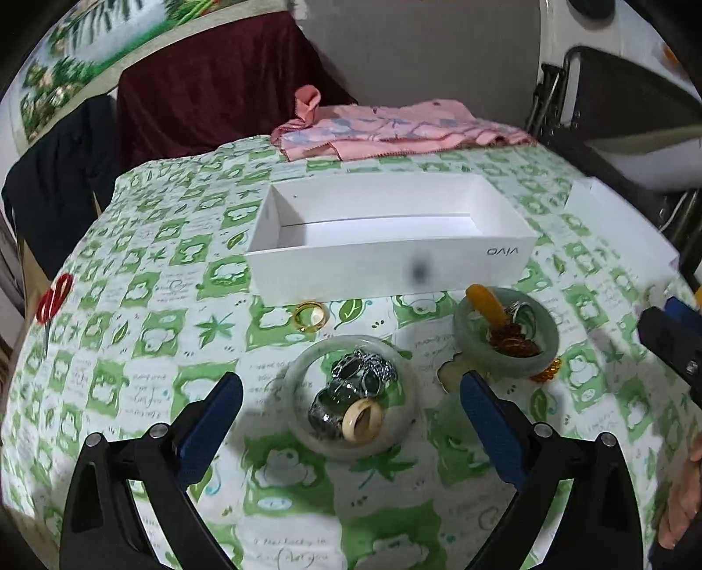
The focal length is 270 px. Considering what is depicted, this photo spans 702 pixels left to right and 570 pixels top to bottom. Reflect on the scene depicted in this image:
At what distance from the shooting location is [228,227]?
9.41 inches

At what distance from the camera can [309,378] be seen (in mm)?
139

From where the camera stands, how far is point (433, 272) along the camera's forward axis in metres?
0.159

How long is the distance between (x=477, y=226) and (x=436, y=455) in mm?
194

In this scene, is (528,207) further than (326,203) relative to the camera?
Yes

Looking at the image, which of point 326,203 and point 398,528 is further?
point 326,203

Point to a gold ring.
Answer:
(310,316)

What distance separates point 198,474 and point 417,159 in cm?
38.8

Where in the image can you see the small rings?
(351, 404)

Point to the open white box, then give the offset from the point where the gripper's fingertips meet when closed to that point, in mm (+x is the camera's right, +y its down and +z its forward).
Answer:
(386, 268), offset (20, -52, 25)

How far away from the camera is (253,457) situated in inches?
4.32

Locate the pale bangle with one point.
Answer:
(303,432)

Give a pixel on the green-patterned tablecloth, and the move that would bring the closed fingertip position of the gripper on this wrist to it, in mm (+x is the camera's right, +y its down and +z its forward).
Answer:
[132, 351], offset (-161, 4, 16)

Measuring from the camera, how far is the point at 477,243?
14.4 cm

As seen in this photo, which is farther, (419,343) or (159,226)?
(159,226)

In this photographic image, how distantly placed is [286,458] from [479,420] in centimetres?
8.8

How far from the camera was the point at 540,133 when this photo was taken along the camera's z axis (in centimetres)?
53.0

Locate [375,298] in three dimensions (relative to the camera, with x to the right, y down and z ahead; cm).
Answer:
(1.5, 0.0, 17.4)

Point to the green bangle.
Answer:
(505, 360)

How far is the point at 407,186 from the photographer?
20.7cm

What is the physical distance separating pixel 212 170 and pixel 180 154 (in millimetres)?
198

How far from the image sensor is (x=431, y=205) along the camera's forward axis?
0.223 m

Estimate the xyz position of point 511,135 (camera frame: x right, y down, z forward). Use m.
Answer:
(0.334, -0.343, 0.417)
